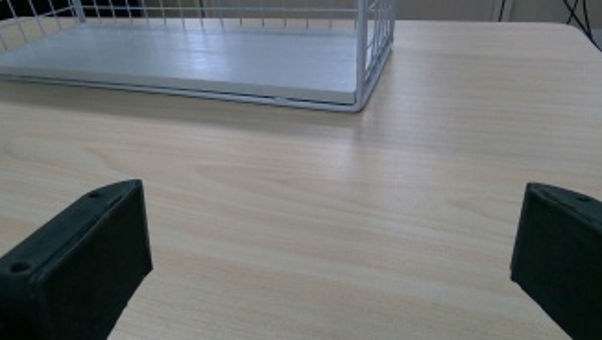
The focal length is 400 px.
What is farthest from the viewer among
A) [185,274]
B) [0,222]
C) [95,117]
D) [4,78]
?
[4,78]

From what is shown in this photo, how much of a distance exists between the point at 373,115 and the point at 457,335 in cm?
17.1

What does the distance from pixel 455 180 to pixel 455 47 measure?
228 mm

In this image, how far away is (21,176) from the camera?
242 millimetres

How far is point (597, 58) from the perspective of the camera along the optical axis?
353 mm

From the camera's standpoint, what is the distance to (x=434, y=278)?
0.164 meters

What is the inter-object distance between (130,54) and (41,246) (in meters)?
0.384

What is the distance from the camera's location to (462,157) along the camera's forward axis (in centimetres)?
23.6

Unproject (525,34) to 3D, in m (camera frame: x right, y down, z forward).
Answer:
(0.232, -0.141, 0.418)

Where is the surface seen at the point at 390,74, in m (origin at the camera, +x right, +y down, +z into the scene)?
(0.077, -0.081, 0.345)

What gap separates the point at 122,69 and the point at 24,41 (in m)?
0.237

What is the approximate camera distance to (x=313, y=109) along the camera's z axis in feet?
0.971

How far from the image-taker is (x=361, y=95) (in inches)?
11.07

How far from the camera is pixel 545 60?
1.169ft

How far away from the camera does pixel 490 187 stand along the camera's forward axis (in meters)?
0.211

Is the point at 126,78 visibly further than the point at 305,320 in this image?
Yes

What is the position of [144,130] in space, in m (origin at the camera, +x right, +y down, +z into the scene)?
(-0.111, -0.028, 0.283)

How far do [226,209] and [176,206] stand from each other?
0.090 ft

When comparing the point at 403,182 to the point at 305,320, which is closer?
the point at 305,320

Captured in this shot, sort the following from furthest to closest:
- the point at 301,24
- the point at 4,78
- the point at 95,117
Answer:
the point at 301,24 → the point at 4,78 → the point at 95,117

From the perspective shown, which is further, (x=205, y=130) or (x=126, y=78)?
(x=126, y=78)

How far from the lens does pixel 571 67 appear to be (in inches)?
13.39

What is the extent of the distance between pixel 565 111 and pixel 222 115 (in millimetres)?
239
